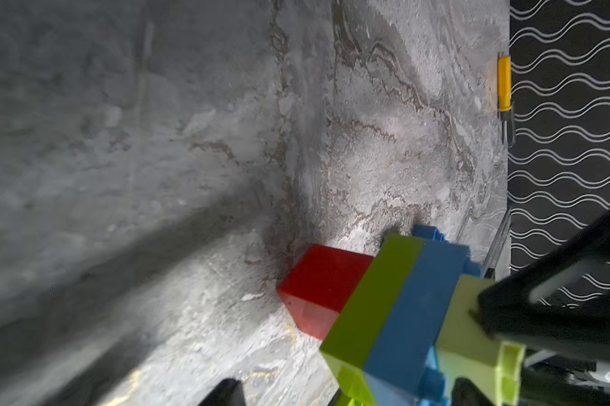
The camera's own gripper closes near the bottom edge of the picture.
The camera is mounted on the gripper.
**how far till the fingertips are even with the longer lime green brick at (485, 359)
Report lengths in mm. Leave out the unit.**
5

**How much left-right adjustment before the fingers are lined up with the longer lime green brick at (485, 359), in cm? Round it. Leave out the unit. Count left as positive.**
-4

